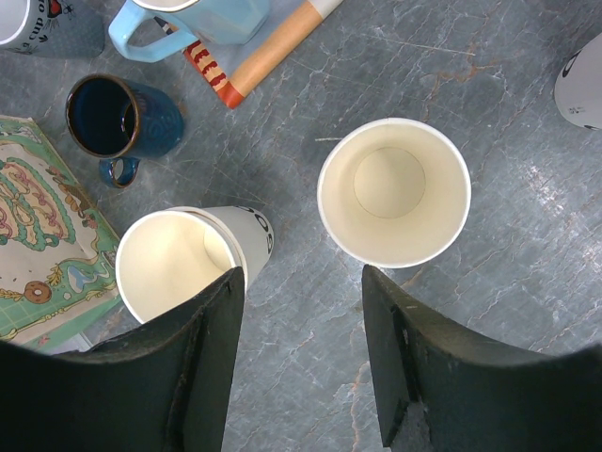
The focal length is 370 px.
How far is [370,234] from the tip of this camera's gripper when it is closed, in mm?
130

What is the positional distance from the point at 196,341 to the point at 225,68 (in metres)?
0.297

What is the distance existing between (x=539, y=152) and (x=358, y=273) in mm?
181

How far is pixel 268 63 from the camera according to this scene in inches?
12.43

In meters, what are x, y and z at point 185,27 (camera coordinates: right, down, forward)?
(-0.086, -0.142, 0.260)

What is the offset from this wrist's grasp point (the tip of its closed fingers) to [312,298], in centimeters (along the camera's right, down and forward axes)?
(0.8, 5.1, 20.9)

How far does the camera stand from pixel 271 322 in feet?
1.221

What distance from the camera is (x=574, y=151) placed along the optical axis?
29.0 centimetres

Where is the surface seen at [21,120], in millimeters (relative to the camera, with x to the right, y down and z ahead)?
(-290, -109, 370)

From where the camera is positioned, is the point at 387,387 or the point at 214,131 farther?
the point at 214,131

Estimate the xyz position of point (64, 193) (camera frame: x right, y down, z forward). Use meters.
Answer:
(-0.232, -0.033, 0.351)

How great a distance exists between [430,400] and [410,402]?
0.014 metres

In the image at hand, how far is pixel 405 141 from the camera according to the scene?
266 mm

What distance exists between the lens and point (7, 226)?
28.5cm

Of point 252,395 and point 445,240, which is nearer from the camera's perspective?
point 445,240

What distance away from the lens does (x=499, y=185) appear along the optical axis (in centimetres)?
30.6

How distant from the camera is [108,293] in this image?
334mm

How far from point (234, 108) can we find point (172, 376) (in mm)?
304

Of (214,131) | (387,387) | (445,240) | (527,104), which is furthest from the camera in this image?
(214,131)

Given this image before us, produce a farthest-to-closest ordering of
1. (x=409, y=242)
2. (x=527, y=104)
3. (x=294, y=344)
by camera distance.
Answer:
(x=294, y=344) > (x=527, y=104) > (x=409, y=242)

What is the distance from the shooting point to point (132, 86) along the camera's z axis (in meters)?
0.281

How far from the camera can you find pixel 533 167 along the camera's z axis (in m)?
0.298

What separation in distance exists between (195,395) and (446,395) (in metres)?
0.056

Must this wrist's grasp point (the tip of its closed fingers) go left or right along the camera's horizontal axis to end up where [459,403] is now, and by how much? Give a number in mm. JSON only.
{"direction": "right", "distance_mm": 25}

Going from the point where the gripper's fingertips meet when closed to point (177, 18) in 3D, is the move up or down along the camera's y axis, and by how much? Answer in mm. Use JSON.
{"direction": "up", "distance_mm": 151}

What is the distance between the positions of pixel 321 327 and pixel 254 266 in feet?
0.402

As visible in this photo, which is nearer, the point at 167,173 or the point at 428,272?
the point at 428,272
